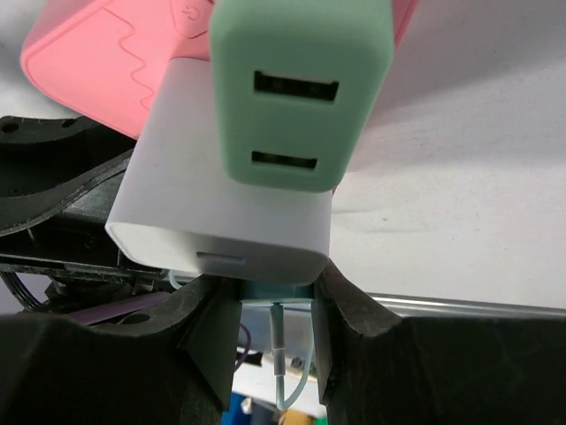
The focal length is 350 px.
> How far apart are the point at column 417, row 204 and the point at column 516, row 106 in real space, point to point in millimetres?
80 millimetres
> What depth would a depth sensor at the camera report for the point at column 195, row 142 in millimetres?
89 millimetres
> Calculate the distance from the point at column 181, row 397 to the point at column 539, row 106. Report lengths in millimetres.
151 millimetres
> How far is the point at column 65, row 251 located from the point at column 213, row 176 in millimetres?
125 millimetres
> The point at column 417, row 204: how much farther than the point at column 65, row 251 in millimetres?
35 millimetres
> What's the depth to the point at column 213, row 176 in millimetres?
85 millimetres
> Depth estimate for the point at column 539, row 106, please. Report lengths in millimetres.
129 millimetres
